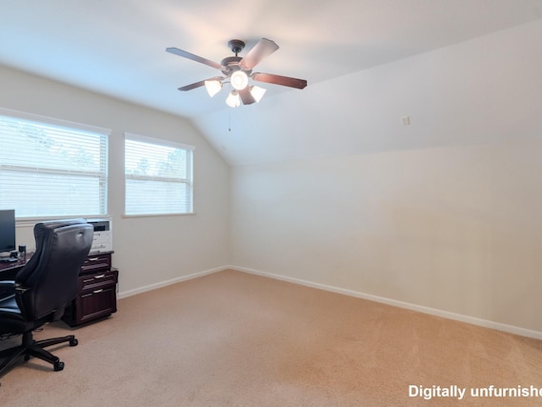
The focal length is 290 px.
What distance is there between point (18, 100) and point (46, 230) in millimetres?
1977

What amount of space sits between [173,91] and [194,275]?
9.84 feet

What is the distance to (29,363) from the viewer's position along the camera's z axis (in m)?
2.30

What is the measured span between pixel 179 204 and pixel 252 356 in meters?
3.01

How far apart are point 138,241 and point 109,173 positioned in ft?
3.44

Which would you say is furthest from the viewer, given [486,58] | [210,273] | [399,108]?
[210,273]

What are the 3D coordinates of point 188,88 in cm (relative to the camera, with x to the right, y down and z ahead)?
(-76, -105, 258)

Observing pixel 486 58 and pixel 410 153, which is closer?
pixel 486 58

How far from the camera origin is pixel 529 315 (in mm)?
3010

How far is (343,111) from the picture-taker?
143 inches

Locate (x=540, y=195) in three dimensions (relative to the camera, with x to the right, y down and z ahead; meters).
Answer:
(2.70, -0.08, 2.99)

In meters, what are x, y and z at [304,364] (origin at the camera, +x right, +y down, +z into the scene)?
(0.27, 1.35, 2.40)

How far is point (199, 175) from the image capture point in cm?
505

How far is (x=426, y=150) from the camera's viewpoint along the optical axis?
3.58 meters

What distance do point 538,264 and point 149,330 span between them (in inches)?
159

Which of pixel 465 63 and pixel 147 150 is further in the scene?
pixel 147 150

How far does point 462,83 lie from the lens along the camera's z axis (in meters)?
2.81

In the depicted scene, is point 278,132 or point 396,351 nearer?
point 396,351

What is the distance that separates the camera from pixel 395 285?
3828 millimetres

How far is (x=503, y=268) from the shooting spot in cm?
315

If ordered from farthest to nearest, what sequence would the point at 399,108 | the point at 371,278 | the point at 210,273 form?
the point at 210,273 → the point at 371,278 → the point at 399,108

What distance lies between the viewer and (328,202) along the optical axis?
14.5ft

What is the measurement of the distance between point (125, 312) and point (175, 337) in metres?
1.03
